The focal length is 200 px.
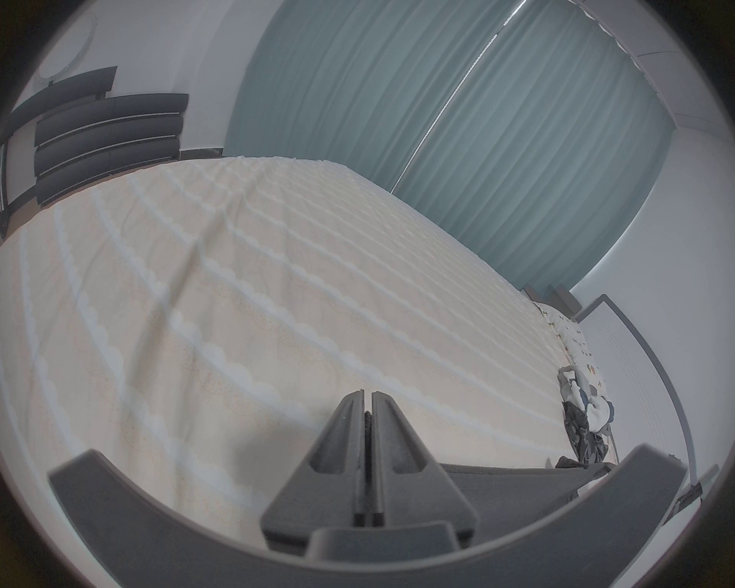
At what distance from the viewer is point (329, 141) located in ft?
3.946

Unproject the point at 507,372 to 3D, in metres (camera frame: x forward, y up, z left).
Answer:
(0.355, -0.168, -0.303)

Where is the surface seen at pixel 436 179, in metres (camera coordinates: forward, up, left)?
(1.176, 0.772, -0.468)

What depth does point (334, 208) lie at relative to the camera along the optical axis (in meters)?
0.483

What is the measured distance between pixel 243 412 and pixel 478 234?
5.161ft

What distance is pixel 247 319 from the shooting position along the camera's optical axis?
0.181m

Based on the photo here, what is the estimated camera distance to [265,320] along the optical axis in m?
0.191

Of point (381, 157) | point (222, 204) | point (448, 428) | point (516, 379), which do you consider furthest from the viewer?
point (381, 157)

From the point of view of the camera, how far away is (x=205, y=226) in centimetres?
21.4

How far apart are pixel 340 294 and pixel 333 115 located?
1.500 m

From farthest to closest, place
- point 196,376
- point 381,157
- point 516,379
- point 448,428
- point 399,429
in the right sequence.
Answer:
point 381,157
point 516,379
point 448,428
point 196,376
point 399,429

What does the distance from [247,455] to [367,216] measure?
571 millimetres

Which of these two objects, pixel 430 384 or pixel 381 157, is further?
pixel 381 157

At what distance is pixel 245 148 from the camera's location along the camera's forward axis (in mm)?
1374

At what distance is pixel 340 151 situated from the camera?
1.229m

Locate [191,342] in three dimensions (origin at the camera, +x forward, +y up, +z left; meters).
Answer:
(0.135, -0.041, 0.153)

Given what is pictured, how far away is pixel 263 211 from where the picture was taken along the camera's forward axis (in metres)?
0.325

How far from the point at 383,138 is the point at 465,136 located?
0.530m

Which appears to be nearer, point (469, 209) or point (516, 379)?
point (516, 379)

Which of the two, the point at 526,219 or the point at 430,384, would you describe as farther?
the point at 526,219

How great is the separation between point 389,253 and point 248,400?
1.261ft

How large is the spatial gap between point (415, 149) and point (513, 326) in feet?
3.926

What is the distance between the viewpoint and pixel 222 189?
0.312 meters
